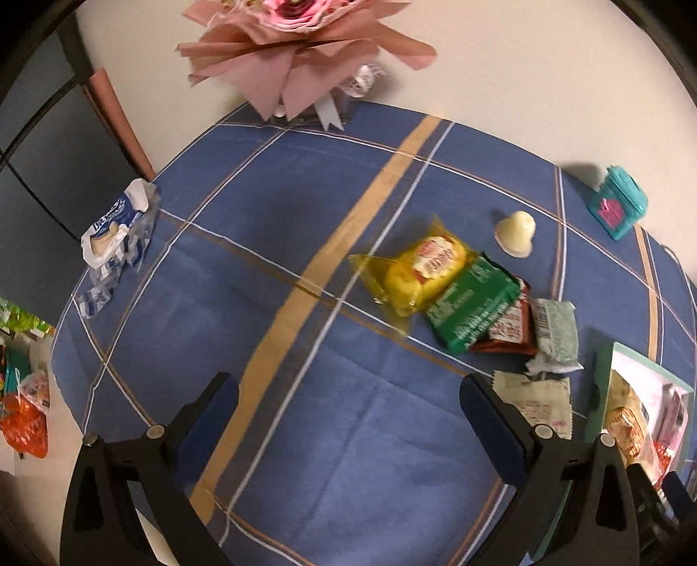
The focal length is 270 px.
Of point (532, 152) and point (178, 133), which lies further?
point (178, 133)

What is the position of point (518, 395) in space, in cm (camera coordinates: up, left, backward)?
(-7.9, -13.8, -17.4)

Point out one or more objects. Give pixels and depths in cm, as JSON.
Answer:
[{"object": "pale green pack", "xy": [558, 333], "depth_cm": 17.8}, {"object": "red pack", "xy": [508, 331], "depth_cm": 18.7}, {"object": "blue plaid cloth", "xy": [244, 244], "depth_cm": 27.1}]

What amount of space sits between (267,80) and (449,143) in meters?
0.27

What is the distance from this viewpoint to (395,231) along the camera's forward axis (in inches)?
10.34

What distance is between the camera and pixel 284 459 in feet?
0.59

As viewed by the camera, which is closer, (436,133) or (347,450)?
(347,450)

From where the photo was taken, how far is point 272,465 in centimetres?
17.9

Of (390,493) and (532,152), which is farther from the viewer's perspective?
(532,152)

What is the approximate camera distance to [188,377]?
8.41 inches

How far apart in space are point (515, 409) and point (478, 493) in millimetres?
151

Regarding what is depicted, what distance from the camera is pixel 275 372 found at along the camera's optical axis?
212 mm

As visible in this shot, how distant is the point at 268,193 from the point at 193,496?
1.128 feet

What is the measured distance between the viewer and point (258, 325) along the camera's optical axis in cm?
23.1

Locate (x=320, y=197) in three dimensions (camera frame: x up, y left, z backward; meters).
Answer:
(0.116, 0.031, -0.291)

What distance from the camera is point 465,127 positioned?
35.0 cm

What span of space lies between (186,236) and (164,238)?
4.4 centimetres

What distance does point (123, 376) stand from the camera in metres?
0.21
